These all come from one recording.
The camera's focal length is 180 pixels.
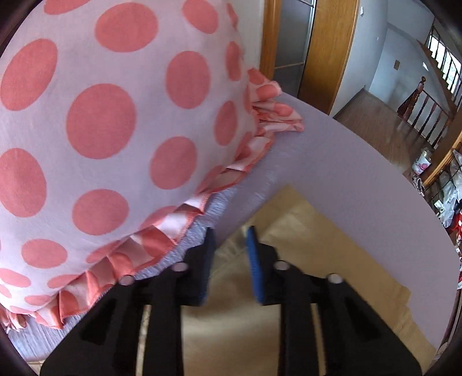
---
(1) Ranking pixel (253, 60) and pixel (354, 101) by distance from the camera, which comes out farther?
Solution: Pixel (354, 101), it's more distant.
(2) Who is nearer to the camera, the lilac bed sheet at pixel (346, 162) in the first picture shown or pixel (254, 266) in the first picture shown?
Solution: Closer: pixel (254, 266) in the first picture shown
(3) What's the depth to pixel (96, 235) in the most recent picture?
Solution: I'd estimate 6.8 cm.
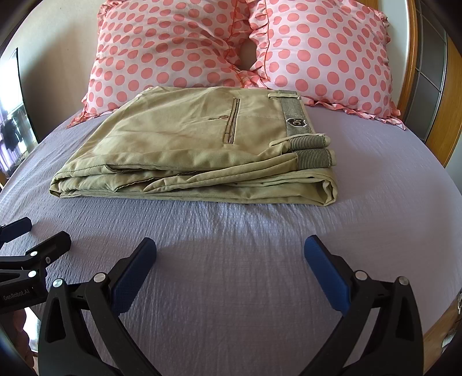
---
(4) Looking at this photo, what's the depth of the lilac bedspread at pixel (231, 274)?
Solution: 10.5 cm from the camera.
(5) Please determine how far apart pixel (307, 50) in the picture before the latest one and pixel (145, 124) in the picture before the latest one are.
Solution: Estimated: 147.9 cm.
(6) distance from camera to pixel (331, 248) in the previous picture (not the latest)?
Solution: 11.7 cm, roughly.
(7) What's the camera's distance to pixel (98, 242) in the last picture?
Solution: Roughly 11.5 cm.
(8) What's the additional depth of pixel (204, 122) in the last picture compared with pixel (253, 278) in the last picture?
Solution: Around 10.4 cm, I think.
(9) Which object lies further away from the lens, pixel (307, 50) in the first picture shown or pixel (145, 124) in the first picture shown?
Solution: It's pixel (307, 50) in the first picture shown.
